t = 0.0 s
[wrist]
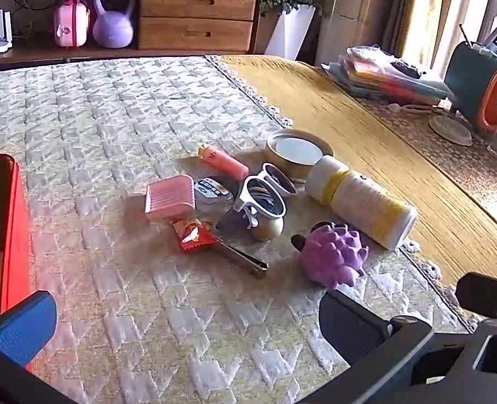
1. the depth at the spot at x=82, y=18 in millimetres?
1460
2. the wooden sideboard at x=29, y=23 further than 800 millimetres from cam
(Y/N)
Y.
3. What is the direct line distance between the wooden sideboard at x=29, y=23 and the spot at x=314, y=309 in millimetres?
1908
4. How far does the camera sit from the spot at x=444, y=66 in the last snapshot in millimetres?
1742
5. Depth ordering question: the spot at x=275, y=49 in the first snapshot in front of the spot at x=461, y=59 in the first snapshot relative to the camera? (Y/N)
N.
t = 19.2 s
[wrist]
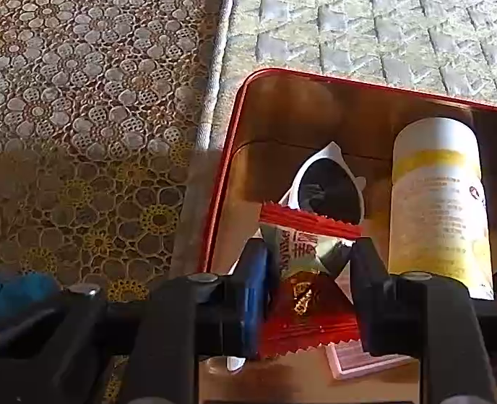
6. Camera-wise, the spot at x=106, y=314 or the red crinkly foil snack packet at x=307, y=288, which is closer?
spot at x=106, y=314
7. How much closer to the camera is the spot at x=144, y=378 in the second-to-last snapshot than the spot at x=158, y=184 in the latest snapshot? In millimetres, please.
54
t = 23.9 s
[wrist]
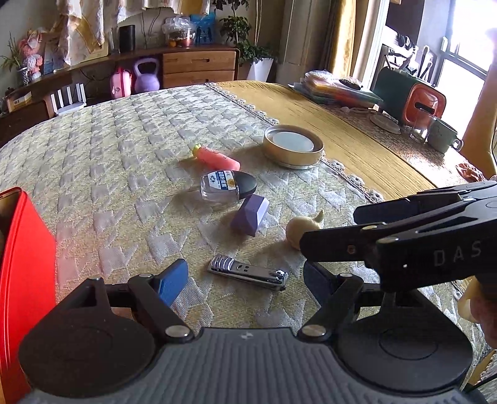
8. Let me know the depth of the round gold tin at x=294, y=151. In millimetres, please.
247
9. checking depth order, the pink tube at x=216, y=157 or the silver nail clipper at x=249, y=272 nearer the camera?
silver nail clipper
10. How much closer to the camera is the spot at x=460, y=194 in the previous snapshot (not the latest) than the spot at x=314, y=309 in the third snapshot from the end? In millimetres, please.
77
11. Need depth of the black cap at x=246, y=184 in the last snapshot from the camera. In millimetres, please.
216
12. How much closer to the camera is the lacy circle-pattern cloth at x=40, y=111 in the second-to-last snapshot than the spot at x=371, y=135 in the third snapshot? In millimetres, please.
93
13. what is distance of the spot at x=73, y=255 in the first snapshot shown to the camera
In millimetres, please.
296
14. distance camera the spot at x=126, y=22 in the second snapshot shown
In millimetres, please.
360
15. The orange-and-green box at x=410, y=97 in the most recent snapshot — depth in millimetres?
411
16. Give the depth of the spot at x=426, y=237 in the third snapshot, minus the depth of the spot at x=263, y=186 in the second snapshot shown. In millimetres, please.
-219
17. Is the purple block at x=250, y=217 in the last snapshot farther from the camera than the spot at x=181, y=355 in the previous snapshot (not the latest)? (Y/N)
Y.
